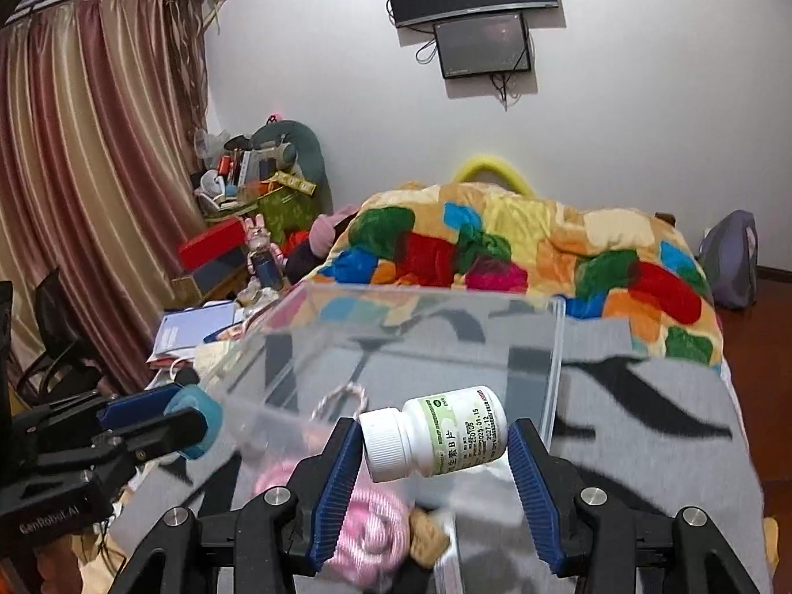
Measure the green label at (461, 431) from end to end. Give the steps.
Physical size ≈ 2.7 cm
Endpoints: (453, 391), (469, 466)
Apparent size = sqrt((469 - 453)^2 + (466 - 391)^2) = 77 px
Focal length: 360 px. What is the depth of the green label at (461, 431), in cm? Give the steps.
Distance = focal length * physical size / apparent size = 360 * 2.7 / 77 = 12.6 cm
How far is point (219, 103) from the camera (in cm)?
156.0
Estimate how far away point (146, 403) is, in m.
0.150
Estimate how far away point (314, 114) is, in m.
1.547
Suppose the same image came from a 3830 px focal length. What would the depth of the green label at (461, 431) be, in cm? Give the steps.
Distance = focal length * physical size / apparent size = 3830 * 2.7 / 77 = 134.3 cm
